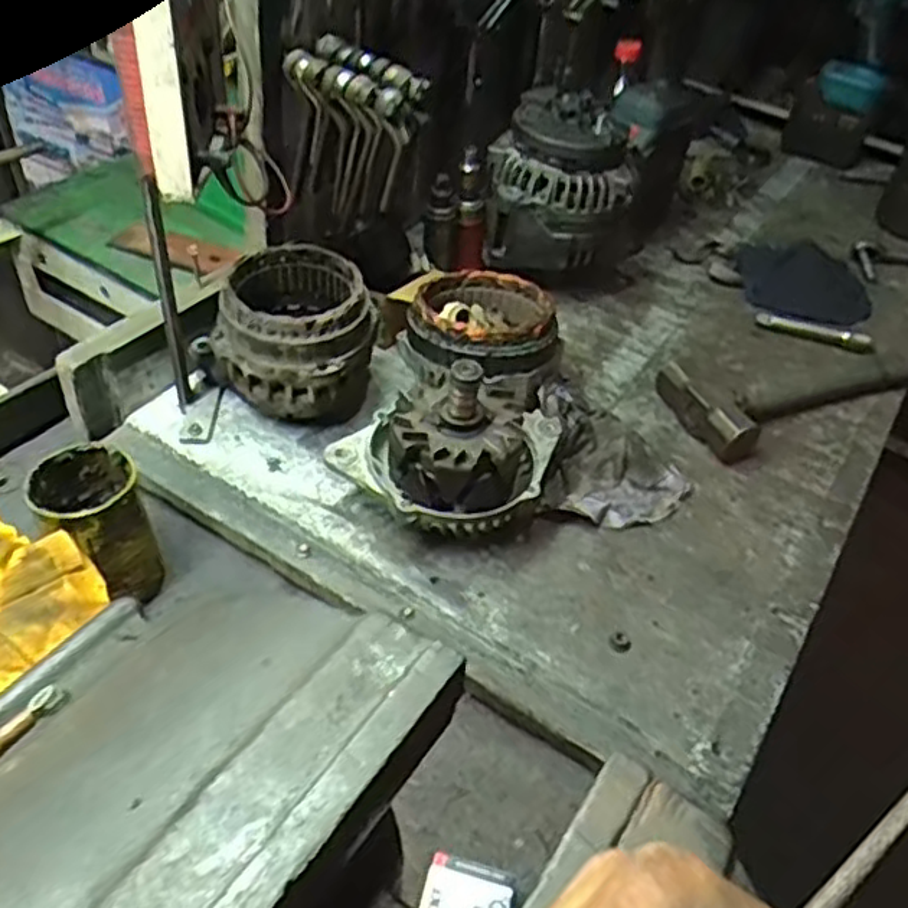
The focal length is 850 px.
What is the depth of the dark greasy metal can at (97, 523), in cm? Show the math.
Edge pixels: (39, 463), (163, 586)
Actual size ≈ 13.0 cm
Size in pixels = √((163 − 39)² + (586 − 463)²) = 175 px
Depth = focal length × actual size ÷ size in pixels = 850 × 13.0 ÷ 175 = 63.1 cm
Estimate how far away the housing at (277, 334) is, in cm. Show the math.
Edge pixels: (287, 243), (286, 422)
Actual size ≈ 15.8 cm
Size in pixels = √((287 − 286)² + (422 − 243)²) = 179 px
Depth = focal length × actual size ÷ size in pixels = 850 × 15.8 ÷ 179 = 75.0 cm
